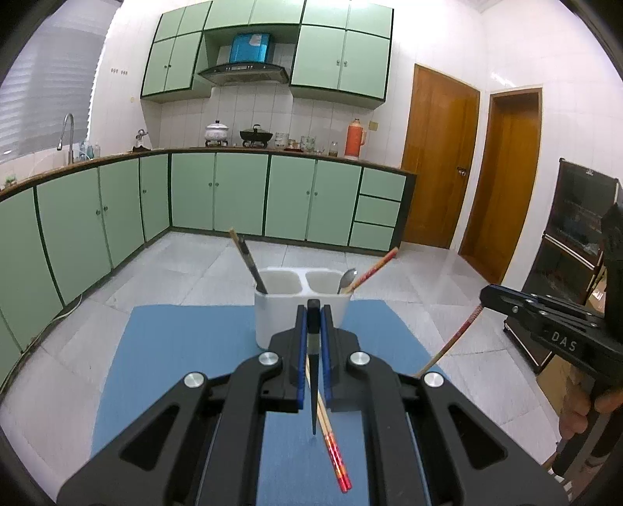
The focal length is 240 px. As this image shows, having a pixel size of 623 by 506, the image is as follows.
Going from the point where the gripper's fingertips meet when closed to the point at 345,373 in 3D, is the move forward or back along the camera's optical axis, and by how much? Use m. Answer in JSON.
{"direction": "back", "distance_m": 0.055}

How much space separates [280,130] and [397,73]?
1380mm

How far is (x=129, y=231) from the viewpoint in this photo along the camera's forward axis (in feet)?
4.458

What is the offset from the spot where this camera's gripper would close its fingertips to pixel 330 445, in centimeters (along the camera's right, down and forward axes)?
(2.3, 20.4, 10.0)

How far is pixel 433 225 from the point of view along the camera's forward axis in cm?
254.0

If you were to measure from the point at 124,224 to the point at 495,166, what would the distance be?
357.8cm

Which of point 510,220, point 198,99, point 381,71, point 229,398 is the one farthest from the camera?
point 198,99

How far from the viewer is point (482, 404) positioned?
0.737 metres

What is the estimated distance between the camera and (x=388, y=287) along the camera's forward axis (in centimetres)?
163.4

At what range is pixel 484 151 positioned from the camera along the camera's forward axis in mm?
1982

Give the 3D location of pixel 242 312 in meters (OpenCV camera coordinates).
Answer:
(-0.140, 0.113, 0.455)

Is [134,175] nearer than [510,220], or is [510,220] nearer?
[134,175]

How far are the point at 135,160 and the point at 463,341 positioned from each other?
2482mm

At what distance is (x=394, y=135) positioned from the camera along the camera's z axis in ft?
6.977

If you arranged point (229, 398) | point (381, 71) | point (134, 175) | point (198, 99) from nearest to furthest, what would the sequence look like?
1. point (229, 398)
2. point (134, 175)
3. point (381, 71)
4. point (198, 99)

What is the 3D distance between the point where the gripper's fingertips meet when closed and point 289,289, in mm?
257

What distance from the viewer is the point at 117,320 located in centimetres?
90.4

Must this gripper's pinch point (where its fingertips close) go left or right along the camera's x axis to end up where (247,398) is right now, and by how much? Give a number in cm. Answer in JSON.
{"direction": "left", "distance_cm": 1.9}

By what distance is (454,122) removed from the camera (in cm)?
200.4

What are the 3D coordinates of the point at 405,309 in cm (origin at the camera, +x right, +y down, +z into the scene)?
(58.3, 34.1, 140.9)

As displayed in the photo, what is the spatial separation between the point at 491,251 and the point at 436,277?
35.88 inches

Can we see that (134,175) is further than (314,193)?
No

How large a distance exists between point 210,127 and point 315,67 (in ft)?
3.468

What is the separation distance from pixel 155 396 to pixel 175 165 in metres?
2.072

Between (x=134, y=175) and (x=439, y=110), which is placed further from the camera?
(x=439, y=110)

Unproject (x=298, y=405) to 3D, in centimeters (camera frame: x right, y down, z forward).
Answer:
(-0.5, 4.8, 6.6)

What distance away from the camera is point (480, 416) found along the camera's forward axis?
46 millimetres
